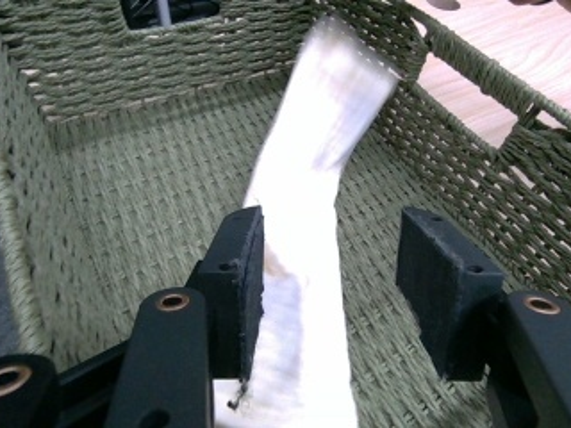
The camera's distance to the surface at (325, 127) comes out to 29.1 centimetres.
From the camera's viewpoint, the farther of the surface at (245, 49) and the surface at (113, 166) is the surface at (245, 49).
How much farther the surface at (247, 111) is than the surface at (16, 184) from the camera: 20.0 centimetres.
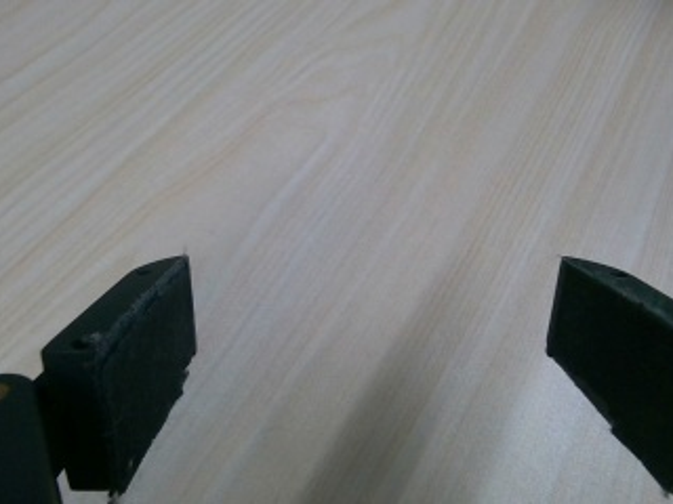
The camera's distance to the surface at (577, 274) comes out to 8.8 centimetres.
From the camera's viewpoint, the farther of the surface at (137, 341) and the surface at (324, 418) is the surface at (324, 418).
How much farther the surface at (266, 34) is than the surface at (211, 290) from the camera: 6.0 centimetres.
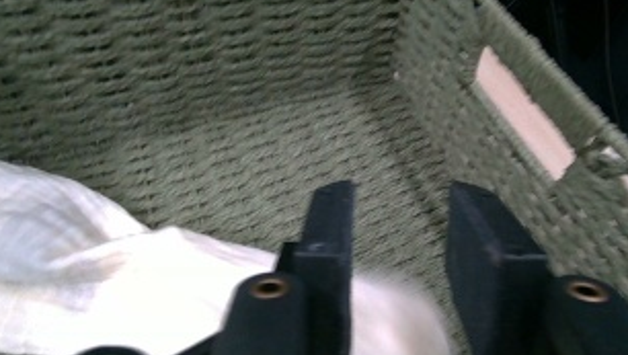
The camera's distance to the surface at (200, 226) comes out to 27.1 centimetres.
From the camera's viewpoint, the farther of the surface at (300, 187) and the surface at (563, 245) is the surface at (300, 187).
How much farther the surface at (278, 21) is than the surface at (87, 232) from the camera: 4.6 centimetres.
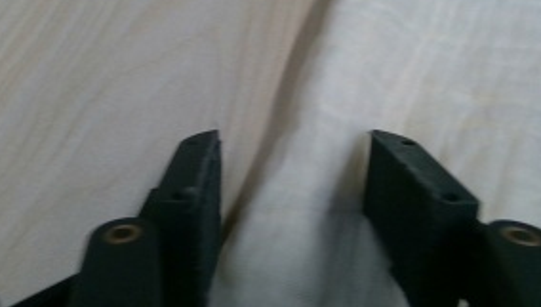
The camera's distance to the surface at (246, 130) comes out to 11.9 centimetres.
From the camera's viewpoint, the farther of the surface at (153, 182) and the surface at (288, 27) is the surface at (288, 27).
